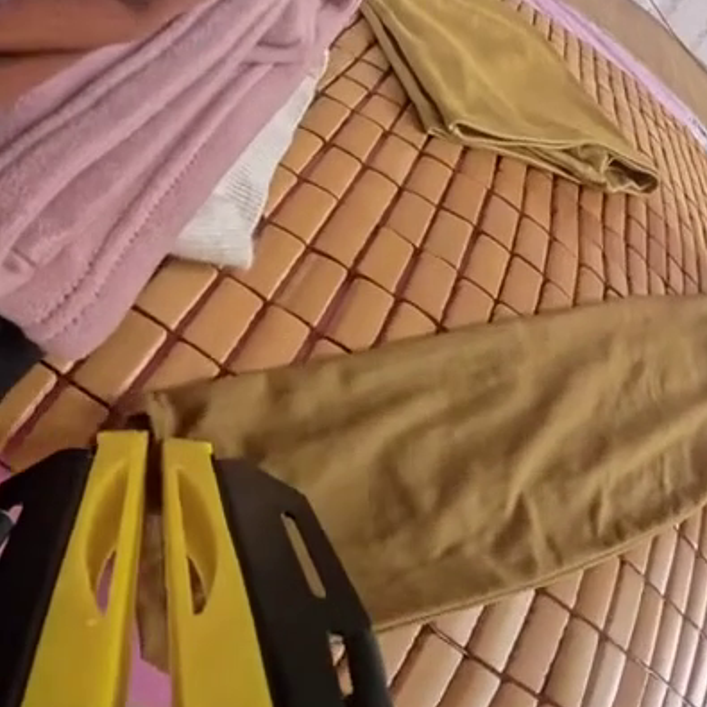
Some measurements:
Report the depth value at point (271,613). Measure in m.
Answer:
Point (271,613) sits about 0.072 metres away.
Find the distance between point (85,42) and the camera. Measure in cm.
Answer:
Point (85,42) sits about 8.6 centimetres away.
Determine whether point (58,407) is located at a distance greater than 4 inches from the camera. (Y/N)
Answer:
Y
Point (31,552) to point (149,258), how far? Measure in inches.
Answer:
Somewhere around 4.5 inches.
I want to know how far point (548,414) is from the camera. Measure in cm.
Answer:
Estimated at 24.2 centimetres.
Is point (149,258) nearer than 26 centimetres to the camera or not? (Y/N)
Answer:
Y
